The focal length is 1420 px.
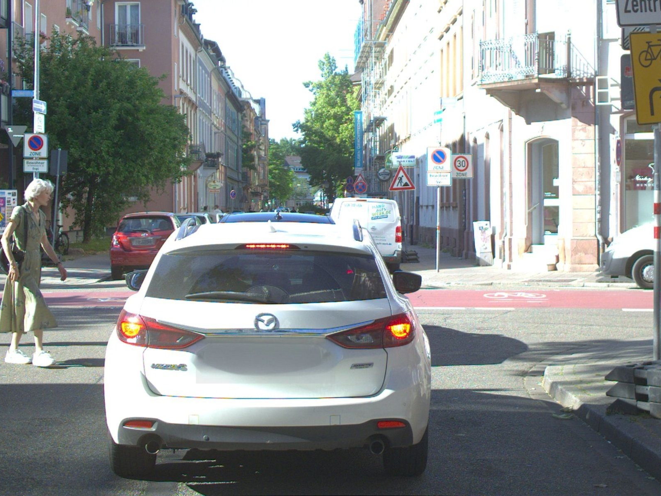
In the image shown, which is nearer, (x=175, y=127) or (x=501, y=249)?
(x=501, y=249)

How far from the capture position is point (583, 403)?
10907 millimetres

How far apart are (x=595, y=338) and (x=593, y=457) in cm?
754

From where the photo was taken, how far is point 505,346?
15652 millimetres

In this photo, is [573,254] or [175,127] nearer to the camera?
[573,254]

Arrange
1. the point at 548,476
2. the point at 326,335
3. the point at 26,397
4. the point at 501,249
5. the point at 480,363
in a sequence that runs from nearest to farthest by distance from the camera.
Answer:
1. the point at 326,335
2. the point at 548,476
3. the point at 26,397
4. the point at 480,363
5. the point at 501,249

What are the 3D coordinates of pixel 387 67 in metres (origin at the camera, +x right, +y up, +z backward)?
(3.06, 9.63, -75.79)

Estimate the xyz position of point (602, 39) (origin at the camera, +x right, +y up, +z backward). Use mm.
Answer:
(5967, 4545, -30962)

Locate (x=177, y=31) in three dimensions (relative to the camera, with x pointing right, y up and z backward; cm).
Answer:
(-764, 1076, -7071)

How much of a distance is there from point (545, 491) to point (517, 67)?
24618 millimetres

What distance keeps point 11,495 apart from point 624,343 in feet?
31.2

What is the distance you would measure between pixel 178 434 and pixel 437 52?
50.8 m

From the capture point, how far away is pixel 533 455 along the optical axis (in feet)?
29.8

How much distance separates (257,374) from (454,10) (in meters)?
43.5

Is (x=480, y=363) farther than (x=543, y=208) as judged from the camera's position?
No

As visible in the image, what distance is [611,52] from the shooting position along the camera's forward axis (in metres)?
30.9

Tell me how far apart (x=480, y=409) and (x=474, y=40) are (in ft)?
112

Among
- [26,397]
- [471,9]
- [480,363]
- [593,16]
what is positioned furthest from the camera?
[471,9]

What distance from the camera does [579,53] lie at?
31.3 m

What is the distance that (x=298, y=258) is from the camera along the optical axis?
7.56 meters

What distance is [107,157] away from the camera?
44549 millimetres

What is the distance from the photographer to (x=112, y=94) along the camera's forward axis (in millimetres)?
46015

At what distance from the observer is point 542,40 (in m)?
32.4
